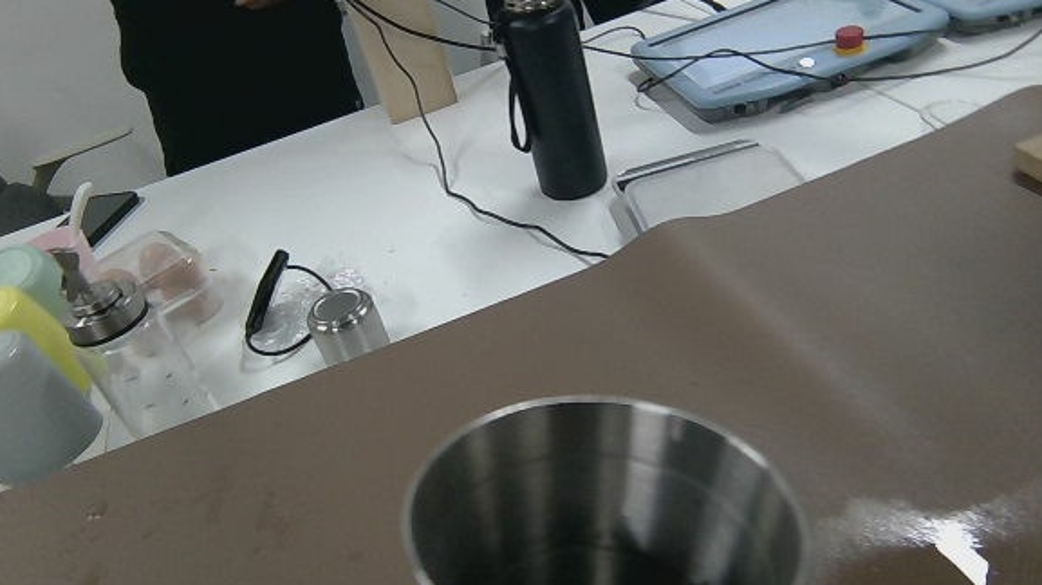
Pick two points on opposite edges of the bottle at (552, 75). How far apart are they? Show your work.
Real size ≈ 7.0 cm
Edges: (511, 84), (585, 69)
Size in pixels = √((585 - 511)² + (84 - 69)²) = 76 px
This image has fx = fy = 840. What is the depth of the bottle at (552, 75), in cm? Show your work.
Depth = focal length · real size / size in pixels = 840 · 7.0 / 76 = 77.4 cm
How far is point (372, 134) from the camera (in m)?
1.088
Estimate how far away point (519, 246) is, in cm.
79.4
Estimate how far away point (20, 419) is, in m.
0.533
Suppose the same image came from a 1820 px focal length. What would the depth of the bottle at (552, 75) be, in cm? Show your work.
Depth = focal length · real size / size in pixels = 1820 · 7.0 / 76 = 167.6 cm
